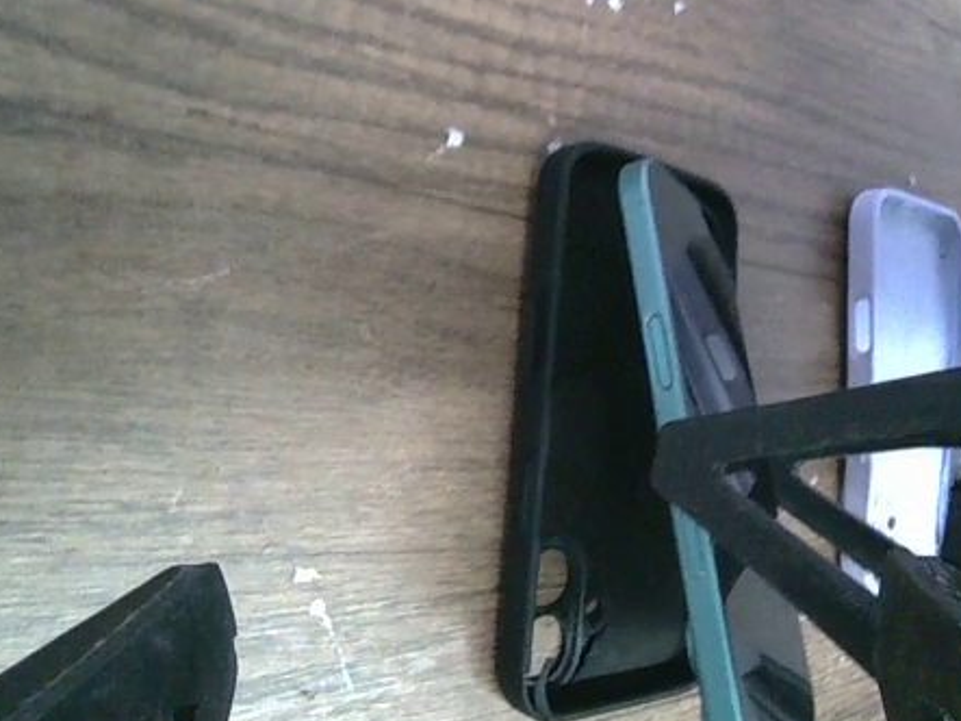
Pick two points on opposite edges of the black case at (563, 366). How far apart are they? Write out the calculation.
Real span ~ 14.9 cm
Edge pixels: (542, 163), (599, 712)
Apparent span = sqrt((599 - 542)**2 + (712 - 163)**2) = 552 px
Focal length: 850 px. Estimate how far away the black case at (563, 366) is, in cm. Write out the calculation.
Distance from the camera = focal length * real span / apparent span = 850 * 14.9 / 552 = 22.9 cm
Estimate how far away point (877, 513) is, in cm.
32.0
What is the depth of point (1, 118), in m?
0.15
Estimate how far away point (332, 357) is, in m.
0.19
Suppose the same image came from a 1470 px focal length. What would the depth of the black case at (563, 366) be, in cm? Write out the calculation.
Distance from the camera = focal length * real span / apparent span = 1470 * 14.9 / 552 = 39.7 cm
